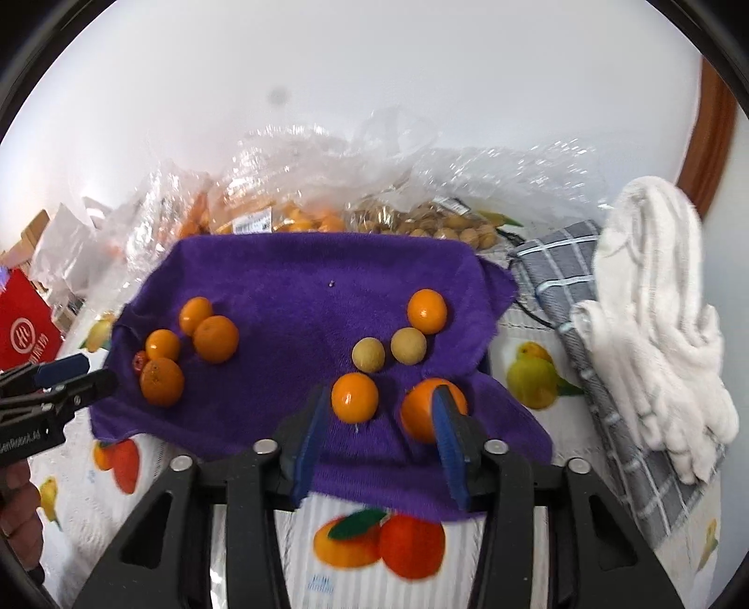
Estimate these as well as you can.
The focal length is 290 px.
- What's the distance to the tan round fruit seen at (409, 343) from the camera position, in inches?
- 8 in
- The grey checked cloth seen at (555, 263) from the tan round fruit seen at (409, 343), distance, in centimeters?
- 16 cm
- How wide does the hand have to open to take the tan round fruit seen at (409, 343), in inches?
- 1 in
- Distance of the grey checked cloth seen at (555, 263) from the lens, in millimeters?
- 234 mm
